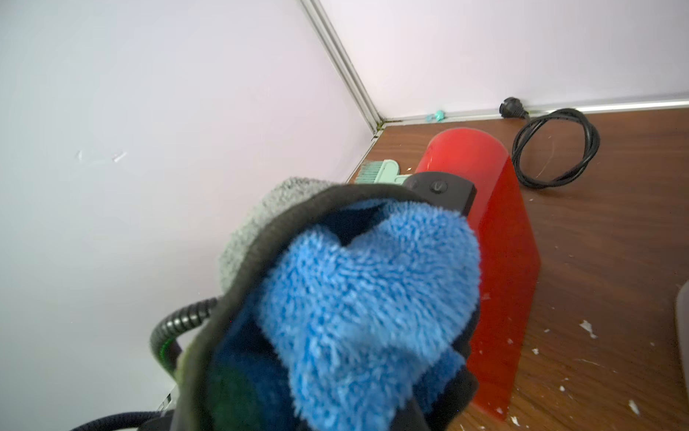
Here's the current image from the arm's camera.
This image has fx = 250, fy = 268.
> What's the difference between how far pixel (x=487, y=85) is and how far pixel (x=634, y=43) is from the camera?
6.4 inches.
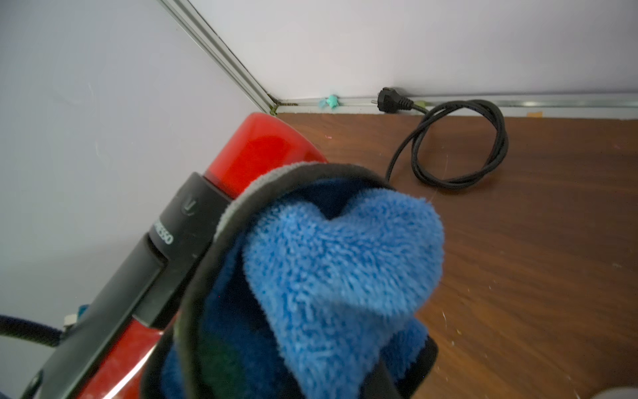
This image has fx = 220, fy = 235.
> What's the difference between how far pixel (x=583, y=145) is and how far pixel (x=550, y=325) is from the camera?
1.6 inches.
